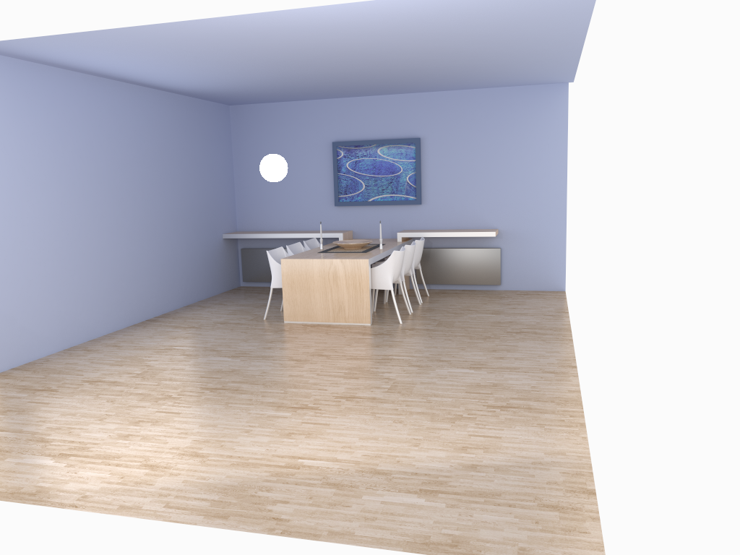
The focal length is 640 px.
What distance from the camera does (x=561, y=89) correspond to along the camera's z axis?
8201 mm

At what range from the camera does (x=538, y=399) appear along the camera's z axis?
4.44m

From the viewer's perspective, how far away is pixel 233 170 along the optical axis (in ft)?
31.3

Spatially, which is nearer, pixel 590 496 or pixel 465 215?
pixel 590 496

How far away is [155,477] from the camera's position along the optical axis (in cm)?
343

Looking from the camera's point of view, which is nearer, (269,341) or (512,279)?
(269,341)

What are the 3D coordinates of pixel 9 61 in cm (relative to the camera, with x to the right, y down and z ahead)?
(-314, -188, 557)

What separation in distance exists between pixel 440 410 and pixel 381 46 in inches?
127

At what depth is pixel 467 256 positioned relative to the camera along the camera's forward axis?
28.7 ft

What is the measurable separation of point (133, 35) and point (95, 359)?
9.35ft

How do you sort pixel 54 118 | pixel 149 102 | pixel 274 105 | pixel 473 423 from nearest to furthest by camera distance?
1. pixel 473 423
2. pixel 54 118
3. pixel 149 102
4. pixel 274 105

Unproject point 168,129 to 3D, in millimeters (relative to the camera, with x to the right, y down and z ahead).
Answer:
(-2490, -1828, 7928)

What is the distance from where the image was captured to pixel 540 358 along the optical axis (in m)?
5.46

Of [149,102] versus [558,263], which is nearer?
[149,102]

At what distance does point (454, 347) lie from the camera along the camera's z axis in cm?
589

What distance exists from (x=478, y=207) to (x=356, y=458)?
224 inches

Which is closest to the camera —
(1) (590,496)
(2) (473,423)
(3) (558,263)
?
(1) (590,496)

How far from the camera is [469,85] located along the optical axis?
816cm

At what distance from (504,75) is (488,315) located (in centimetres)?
279

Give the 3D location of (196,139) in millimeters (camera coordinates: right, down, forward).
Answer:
(-2319, -1837, 8550)

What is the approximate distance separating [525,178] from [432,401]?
15.9ft

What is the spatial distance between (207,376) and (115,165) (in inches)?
120

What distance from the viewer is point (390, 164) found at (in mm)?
8859
